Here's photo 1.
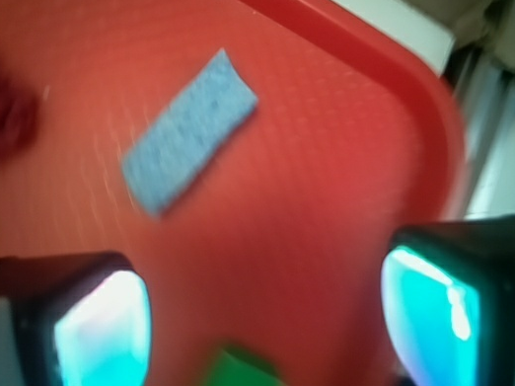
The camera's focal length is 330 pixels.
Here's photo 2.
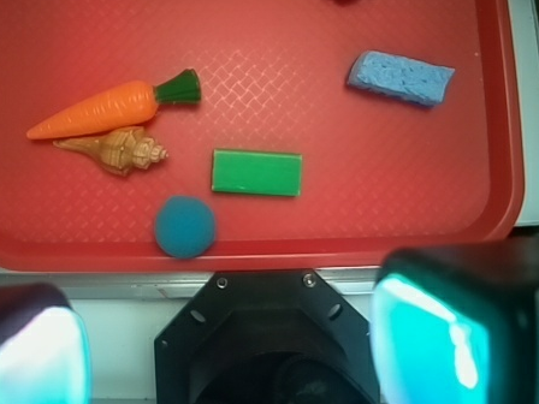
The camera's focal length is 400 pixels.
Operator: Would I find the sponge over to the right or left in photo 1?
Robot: left
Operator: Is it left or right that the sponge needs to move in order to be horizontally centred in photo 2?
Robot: left
